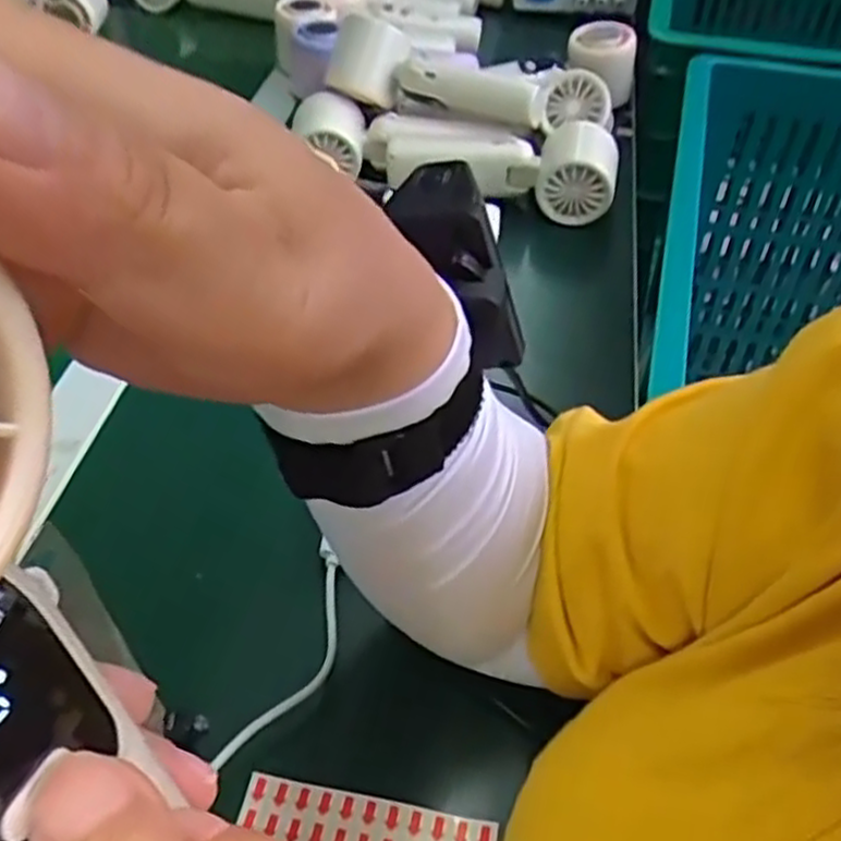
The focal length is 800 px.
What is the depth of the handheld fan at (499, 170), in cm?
59.2
